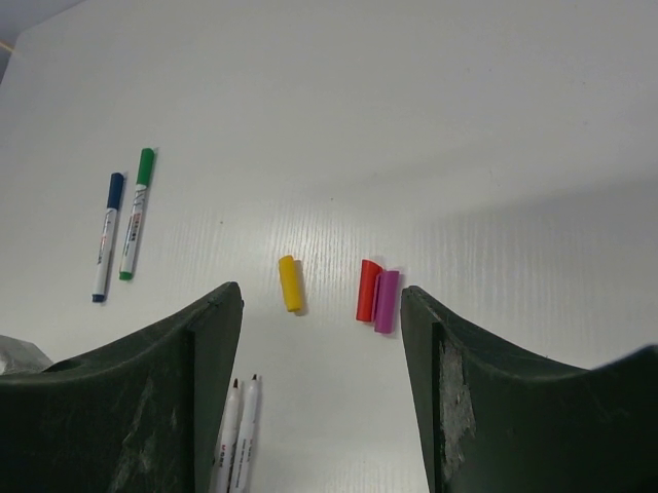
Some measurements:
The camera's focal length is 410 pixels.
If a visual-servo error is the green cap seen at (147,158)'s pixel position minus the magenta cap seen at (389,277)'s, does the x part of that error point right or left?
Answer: left
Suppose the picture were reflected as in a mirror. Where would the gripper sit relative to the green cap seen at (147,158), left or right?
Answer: left
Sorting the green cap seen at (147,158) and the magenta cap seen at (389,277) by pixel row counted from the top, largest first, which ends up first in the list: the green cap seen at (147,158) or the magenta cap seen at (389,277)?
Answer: the magenta cap
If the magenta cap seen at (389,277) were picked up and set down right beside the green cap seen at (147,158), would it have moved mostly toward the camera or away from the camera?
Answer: away from the camera
